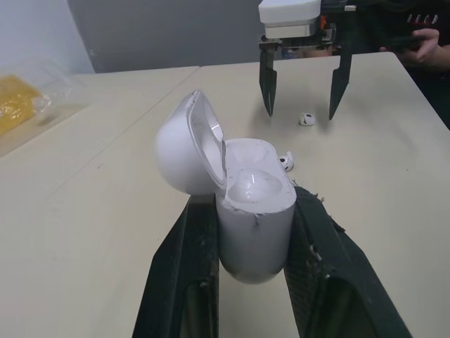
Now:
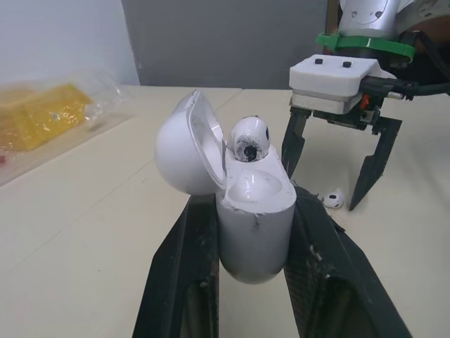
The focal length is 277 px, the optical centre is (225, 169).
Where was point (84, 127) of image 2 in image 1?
[31, 121]
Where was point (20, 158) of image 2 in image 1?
out of view
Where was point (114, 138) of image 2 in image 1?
[66, 130]
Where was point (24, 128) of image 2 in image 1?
out of view
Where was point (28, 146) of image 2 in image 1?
out of view
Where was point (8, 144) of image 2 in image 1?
out of view
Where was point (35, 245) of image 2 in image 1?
out of view
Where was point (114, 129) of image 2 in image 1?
[66, 121]
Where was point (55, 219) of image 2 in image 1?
[4, 220]
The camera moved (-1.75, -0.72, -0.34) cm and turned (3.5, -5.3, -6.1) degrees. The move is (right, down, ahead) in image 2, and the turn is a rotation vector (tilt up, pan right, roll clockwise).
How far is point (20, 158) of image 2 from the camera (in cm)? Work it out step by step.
Match in image 1: out of view, so can't triangulate
Depth by eye ≈ 41.5 cm
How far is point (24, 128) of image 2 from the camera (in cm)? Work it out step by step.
Match in image 1: out of view, so can't triangulate
Depth by eye ≈ 43.9 cm
